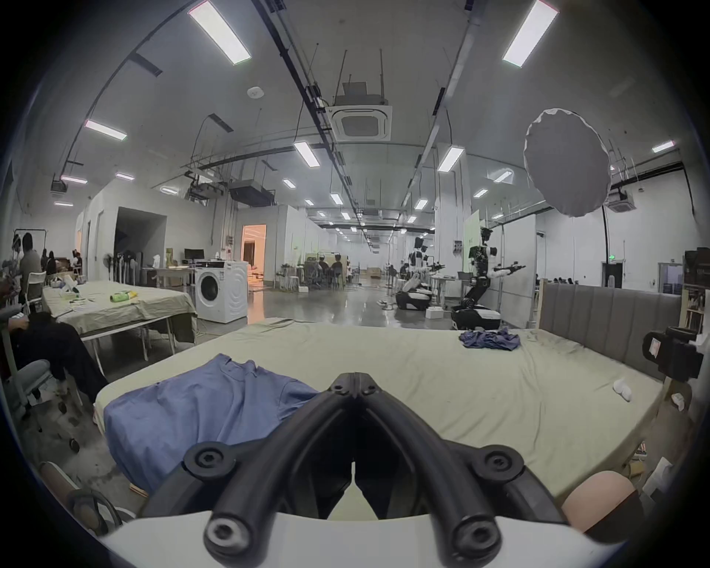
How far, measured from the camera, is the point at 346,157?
7084 mm

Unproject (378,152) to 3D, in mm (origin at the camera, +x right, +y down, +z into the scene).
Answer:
(847, -4793, 6632)

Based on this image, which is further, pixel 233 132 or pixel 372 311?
pixel 233 132

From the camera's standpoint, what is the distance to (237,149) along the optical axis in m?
5.837

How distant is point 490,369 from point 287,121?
7.024m

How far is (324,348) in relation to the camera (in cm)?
85.9

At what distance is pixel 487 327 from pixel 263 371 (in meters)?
2.892

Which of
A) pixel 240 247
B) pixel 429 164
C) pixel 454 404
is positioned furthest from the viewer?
pixel 240 247

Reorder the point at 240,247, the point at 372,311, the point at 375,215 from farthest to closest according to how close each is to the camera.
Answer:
the point at 375,215 → the point at 240,247 → the point at 372,311

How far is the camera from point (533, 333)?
3.420 ft

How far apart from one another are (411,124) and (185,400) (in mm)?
7056

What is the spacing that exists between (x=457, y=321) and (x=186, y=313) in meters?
3.135

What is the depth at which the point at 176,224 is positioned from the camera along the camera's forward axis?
5.048 m

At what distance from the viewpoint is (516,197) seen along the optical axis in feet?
23.029

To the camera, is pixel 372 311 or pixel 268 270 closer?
pixel 372 311

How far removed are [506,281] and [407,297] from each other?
2.010m

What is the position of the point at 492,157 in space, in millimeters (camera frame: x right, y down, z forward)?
(4973, -4628, 5648)

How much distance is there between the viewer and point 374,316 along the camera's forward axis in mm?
3785

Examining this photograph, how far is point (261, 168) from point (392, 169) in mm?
5202

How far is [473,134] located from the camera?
4704 millimetres

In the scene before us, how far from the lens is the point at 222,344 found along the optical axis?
0.772 meters

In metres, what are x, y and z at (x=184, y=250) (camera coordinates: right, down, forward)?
(-5.761, -1.150, 5.506)

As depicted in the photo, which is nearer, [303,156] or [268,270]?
[303,156]
